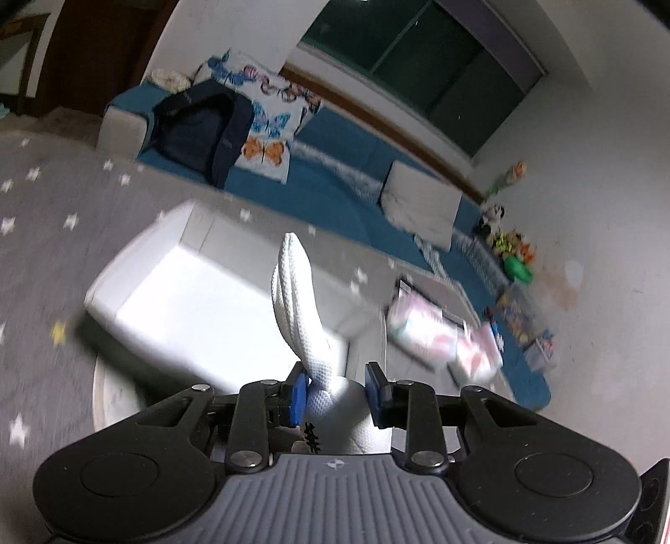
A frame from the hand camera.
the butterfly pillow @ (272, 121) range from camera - 1327 millimeters
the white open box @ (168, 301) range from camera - 305 millimeters
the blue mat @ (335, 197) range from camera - 1652 millimeters
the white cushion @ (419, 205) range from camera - 1945 millimeters
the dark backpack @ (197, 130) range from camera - 976 millimeters
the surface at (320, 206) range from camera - 1483 millimeters
